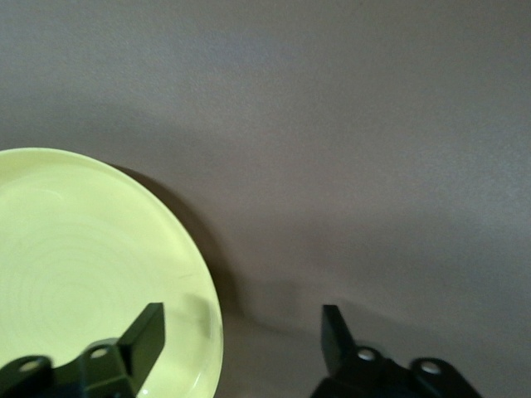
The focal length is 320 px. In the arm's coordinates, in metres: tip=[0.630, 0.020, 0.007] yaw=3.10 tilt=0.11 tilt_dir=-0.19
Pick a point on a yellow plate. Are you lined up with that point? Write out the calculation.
Yellow plate: pixel (93, 248)
Spot straight below the gripper: (249, 307)
Error right in the image ≈ -0.086 m
Error up in the image ≈ 0.032 m
Image right, in the arm's axes = (cos(yaw), sin(yaw)) = (cos(3.10), sin(3.10)) = (-0.999, 0.042)
Image up, in the arm's axes = (-sin(yaw), cos(yaw)) = (-0.042, -0.999)
Move = error right * image right + error up * image up = -0.086 * (-0.999, 0.042) + 0.032 * (-0.042, -0.999) = (0.085, -0.036) m
New position = tip + move = (0.630, 0.020) + (0.085, -0.036) = (0.715, -0.016) m
Distance to move = sqrt(0.085^2 + (-0.036)^2) = 0.092 m
Lined up (within 0.02 m)? 0.092 >= 0.02, so no
